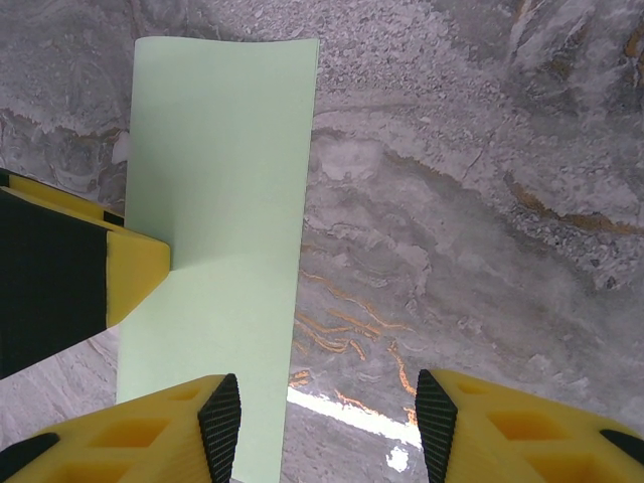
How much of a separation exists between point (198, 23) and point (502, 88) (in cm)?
14.1

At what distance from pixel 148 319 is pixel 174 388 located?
0.13 m

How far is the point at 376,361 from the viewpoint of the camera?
14.5 cm

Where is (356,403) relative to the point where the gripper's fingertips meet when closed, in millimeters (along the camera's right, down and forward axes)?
(12, 26, 55)

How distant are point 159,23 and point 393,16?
126 mm

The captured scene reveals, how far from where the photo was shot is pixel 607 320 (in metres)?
0.11

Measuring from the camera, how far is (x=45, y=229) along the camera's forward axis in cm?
12.2

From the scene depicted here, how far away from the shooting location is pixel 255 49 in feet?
0.55

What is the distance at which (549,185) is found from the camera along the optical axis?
0.12m

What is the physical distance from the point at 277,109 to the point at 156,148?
0.07 metres

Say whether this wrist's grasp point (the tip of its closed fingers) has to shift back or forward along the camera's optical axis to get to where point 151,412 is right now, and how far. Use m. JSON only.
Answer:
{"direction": "back", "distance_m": 0.022}

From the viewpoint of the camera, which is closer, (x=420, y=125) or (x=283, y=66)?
(x=420, y=125)

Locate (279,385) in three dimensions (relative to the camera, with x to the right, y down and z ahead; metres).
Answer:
(-0.019, 0.061, 0.165)

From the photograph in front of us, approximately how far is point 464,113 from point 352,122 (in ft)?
0.13

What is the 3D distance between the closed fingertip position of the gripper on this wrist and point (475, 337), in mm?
60

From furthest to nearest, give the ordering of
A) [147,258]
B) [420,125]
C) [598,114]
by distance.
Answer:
[147,258], [420,125], [598,114]

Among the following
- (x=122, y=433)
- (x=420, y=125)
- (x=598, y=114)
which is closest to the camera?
(x=122, y=433)

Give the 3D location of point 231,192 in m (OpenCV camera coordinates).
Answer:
(-0.041, -0.022, 0.175)

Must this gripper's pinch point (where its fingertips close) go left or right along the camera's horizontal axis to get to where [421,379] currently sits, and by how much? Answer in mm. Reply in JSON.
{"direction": "right", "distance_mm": 21}

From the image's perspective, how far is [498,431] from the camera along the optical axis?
64mm

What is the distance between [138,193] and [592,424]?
0.20 m

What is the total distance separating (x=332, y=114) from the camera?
0.15 meters

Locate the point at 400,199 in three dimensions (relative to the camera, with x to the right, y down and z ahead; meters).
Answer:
(0.027, -0.015, 0.140)

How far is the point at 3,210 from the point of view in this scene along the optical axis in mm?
114

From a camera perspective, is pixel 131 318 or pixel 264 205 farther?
pixel 131 318

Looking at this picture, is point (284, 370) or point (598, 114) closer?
point (598, 114)

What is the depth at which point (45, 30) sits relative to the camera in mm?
244
